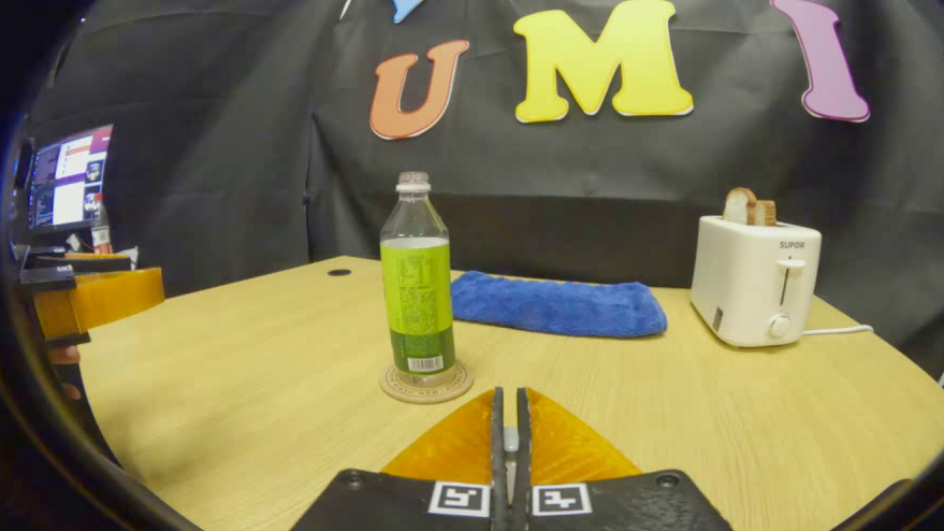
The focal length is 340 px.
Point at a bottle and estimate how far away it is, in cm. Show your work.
Pixel: (414, 239)
Opposite edges: (383, 281), (449, 278)
Apparent span = sqrt((449 - 383)^2 + (281 - 278)^2) = 66 px
Physical span: about 5.4 cm
Depth = focal length * physical span / apparent span = 340 * 5.4 / 66 = 27.8 cm
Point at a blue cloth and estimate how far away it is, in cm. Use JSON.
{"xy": [557, 309], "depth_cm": 47.1}
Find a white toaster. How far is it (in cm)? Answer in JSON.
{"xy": [757, 260], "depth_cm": 31.5}
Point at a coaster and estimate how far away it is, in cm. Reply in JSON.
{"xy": [400, 389], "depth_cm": 27.0}
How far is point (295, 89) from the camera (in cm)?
87.3
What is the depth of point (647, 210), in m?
0.58
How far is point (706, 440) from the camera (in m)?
0.19
